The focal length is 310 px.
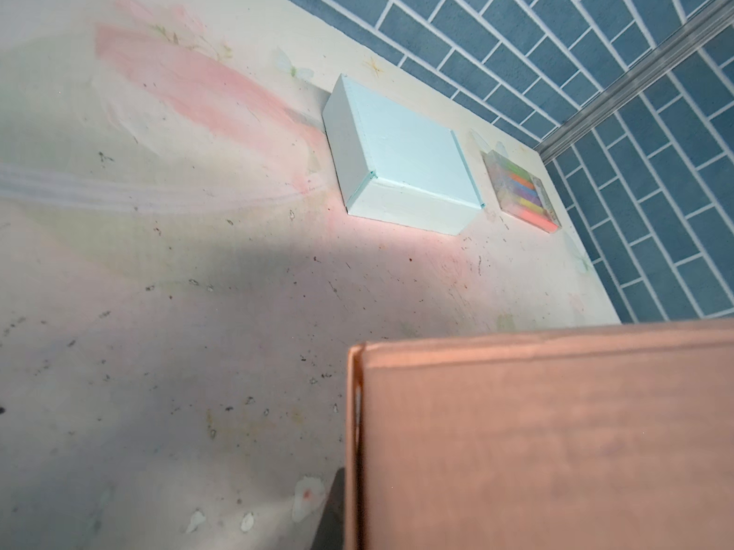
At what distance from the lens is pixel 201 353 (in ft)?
0.539

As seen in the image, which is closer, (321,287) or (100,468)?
(100,468)

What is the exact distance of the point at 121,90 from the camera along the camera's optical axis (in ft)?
0.684

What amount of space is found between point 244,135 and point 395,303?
0.569ft

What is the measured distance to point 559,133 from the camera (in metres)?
0.736

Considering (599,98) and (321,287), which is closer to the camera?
(321,287)

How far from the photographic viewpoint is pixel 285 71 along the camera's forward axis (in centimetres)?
31.8

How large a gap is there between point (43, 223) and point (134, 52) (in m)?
0.144

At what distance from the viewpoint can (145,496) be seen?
127 mm

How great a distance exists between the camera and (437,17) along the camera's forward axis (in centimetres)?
47.5

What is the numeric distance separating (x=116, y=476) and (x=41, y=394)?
0.045 metres

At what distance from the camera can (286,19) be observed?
1.184ft

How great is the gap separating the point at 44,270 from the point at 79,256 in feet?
0.046

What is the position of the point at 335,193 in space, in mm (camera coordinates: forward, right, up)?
(281, -29, 65)

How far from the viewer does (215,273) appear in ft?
0.618

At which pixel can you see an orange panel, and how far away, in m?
(577, 440), 0.051 m

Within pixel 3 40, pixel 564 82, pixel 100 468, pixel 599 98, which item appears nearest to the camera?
pixel 100 468

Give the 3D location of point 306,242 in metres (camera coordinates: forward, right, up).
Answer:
(0.239, -0.047, 0.022)
